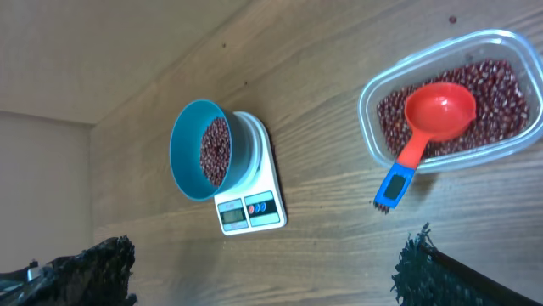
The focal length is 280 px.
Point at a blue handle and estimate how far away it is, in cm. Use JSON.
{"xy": [396, 182], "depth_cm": 27.7}
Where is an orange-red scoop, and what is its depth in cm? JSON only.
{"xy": [439, 104], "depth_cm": 30.4}
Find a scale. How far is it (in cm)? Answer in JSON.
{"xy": [249, 203], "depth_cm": 49.1}
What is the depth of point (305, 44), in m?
0.462
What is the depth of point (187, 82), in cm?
66.9
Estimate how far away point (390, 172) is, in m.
0.283
